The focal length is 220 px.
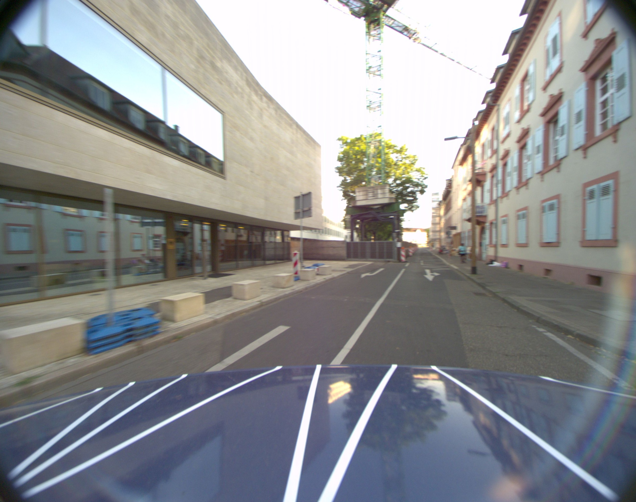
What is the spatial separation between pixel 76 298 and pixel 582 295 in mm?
14859

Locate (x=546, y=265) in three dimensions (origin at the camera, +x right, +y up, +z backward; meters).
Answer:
(9.32, -0.48, -9.17)

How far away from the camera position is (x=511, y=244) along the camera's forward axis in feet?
41.8

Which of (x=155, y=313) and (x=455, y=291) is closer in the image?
(x=155, y=313)

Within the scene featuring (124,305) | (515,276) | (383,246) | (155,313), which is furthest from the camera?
(383,246)

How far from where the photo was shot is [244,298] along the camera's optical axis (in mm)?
6219

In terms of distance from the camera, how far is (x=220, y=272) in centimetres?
1398

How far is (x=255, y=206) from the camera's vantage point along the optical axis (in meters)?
11.8

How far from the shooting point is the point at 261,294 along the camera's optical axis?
25.1ft

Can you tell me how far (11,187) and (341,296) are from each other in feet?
28.2

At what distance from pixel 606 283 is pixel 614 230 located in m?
1.45

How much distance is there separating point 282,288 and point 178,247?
26908mm

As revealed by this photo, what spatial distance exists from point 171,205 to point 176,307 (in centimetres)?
438

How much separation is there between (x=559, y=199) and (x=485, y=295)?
4.87 m

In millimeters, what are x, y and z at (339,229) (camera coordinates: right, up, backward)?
(6869, 8183, -75601)

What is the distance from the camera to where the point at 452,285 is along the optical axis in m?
9.37

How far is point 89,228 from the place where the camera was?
18.8 meters

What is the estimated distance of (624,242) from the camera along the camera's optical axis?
5.64m

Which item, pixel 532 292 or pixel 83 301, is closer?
pixel 83 301

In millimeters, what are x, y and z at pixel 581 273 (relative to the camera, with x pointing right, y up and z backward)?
(8330, -636, -7087)

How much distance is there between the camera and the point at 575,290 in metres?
7.26

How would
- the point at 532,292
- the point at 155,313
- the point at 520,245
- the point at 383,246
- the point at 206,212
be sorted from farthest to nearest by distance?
the point at 383,246
the point at 520,245
the point at 206,212
the point at 532,292
the point at 155,313

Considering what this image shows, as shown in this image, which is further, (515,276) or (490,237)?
(490,237)
